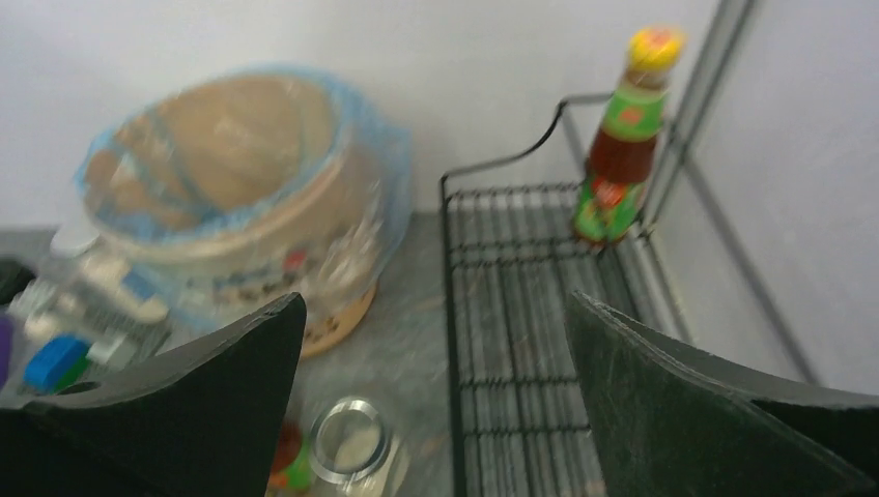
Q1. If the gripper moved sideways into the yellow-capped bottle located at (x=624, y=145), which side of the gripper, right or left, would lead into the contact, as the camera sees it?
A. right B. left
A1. A.

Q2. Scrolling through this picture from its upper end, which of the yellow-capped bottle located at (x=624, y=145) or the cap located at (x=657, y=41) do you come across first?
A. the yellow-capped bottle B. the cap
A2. B.

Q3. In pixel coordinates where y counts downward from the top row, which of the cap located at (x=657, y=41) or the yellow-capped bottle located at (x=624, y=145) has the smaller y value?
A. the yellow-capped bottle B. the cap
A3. B.

